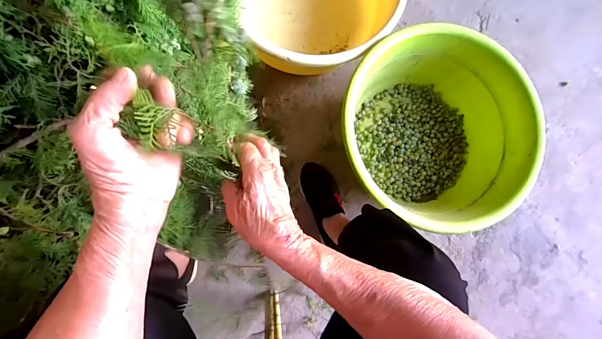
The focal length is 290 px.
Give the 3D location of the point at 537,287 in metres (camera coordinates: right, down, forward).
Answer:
(0.671, 0.335, 0.816)

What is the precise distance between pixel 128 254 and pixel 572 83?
121.9 centimetres

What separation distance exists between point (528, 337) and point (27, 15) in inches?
51.34

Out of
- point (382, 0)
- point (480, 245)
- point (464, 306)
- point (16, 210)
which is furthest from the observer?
point (480, 245)

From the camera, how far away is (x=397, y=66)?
731 millimetres

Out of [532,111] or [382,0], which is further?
[382,0]

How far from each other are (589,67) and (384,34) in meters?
0.731

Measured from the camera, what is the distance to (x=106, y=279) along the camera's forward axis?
0.223 meters

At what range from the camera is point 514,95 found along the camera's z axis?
653 mm

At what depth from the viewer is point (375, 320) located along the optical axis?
25.8cm

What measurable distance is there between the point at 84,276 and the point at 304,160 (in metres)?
0.588

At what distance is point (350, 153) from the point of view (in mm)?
591

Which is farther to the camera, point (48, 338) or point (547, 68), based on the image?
point (547, 68)

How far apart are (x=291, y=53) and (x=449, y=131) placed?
0.485 m

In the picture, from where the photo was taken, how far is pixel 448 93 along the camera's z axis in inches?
30.88

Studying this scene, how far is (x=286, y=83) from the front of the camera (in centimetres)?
78.4

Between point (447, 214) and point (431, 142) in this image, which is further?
point (431, 142)

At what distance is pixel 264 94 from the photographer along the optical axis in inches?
30.51

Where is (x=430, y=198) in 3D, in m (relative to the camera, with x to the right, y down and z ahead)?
(0.347, 0.076, 0.768)

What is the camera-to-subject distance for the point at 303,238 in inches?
11.00

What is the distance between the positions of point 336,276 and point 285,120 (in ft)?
1.857

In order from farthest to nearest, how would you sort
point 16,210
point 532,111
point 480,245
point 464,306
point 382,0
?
point 480,245 → point 382,0 → point 532,111 → point 16,210 → point 464,306

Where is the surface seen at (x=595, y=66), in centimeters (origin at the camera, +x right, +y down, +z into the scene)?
(90.1, -31.5, 87.8)
